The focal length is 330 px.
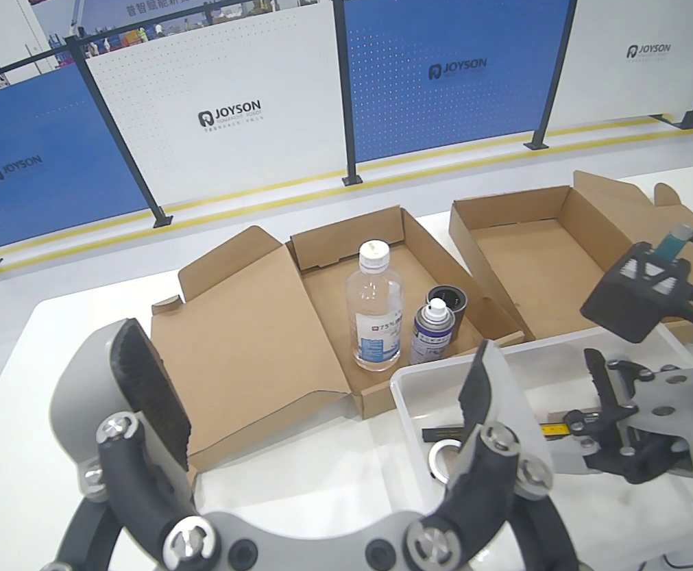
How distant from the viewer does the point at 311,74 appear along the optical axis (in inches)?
83.96

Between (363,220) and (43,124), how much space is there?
2.462m

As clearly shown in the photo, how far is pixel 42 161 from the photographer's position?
77.93 inches

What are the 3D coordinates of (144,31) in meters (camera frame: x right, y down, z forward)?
(-1.130, -1.443, 1.811)

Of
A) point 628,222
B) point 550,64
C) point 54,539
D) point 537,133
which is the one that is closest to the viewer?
point 54,539

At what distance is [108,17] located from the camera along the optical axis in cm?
176.7

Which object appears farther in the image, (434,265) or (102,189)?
(102,189)

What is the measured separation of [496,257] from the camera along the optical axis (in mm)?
593

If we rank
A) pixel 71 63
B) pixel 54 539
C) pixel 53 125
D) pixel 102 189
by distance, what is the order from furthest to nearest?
pixel 102 189 → pixel 53 125 → pixel 71 63 → pixel 54 539

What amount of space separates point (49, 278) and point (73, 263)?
189 mm

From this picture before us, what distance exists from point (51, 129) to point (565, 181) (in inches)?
130.05

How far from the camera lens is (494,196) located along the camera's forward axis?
617 mm

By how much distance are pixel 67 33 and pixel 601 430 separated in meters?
2.778

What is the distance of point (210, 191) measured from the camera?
2.432 meters

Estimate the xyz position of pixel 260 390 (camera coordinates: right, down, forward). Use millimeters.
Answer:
(-105, 129, 385)

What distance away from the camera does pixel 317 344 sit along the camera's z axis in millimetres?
407

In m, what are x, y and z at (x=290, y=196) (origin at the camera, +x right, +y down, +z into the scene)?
(-0.408, -0.642, 2.434)

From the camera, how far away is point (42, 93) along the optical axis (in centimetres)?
177.6

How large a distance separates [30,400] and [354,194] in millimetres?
2182

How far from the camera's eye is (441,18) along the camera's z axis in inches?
82.60

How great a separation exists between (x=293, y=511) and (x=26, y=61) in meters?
2.704

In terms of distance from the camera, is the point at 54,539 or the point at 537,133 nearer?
the point at 54,539

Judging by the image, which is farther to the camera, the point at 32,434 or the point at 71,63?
the point at 71,63
